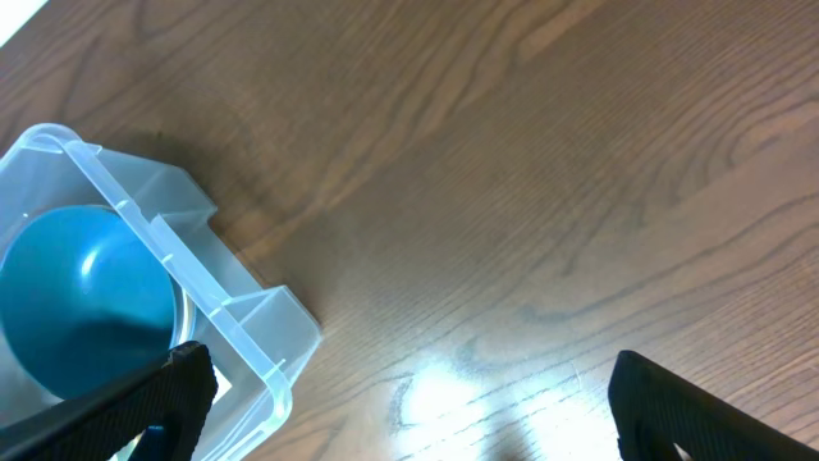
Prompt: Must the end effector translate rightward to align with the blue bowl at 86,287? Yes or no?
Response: No.

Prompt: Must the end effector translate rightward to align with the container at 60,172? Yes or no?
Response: No.

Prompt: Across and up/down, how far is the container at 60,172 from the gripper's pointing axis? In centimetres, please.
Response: Left by 27.6 cm; down by 2.3 cm.

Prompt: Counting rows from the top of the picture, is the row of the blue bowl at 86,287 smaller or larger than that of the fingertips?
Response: Smaller.

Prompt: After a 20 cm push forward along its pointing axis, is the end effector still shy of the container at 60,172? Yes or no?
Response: Yes.

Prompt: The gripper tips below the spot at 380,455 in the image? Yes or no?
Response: No.

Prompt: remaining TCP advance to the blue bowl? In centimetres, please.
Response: 27.0 cm.

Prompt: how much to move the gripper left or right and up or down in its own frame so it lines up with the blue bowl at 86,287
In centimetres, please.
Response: Left by 31.6 cm; down by 14.9 cm.

